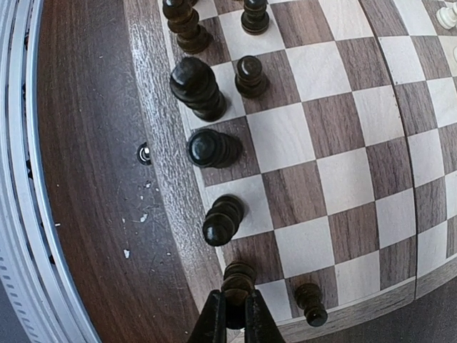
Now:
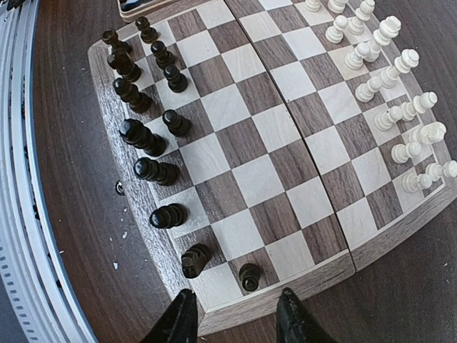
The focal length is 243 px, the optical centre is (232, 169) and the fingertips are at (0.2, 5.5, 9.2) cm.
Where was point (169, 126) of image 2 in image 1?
[243, 80]
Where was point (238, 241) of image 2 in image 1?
[304, 255]
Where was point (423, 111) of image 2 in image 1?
out of view
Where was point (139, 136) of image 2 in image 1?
[205, 90]
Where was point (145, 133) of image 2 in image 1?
[213, 87]
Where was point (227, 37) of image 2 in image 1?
out of view
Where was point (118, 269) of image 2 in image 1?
[129, 258]
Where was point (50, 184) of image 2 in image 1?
[49, 136]
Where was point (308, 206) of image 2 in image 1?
[393, 222]
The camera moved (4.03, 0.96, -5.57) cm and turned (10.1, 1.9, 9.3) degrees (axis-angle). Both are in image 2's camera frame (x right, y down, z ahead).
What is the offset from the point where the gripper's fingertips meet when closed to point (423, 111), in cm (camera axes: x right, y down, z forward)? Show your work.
In image 1: out of view, so can't triangulate
Depth ≈ 15.0 cm
Right of the camera ≈ 15.4 cm
Down from the camera ≈ -4.7 cm
Offset = (right, down, depth) − fingertips = (15.4, -4.7, 15.0) − (0.2, 5.5, 9.2) = (15.2, -10.2, 5.8) cm
Between the fingers? no
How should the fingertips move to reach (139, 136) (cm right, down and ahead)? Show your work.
In image 1: (205, 90)
Lens distortion: too large to triangulate
Depth ≈ 13.6 cm
Right of the camera ≈ -5.5 cm
Down from the camera ≈ -2.0 cm
Offset = (right, down, depth) − fingertips = (-5.5, -2.0, 13.6) − (0.2, 5.5, 9.2) = (-5.7, -7.5, 4.4) cm
Between the fingers? no
